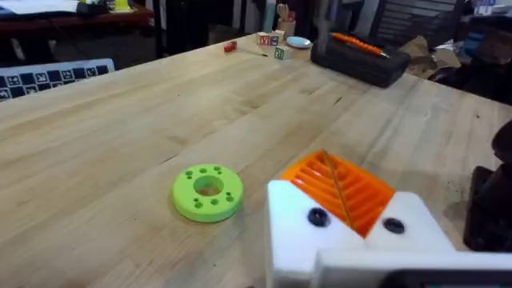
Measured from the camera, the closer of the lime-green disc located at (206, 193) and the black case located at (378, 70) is the lime-green disc.
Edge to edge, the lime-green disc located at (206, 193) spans 8.8 centimeters.
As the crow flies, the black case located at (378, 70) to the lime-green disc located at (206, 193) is 57.4 centimeters.
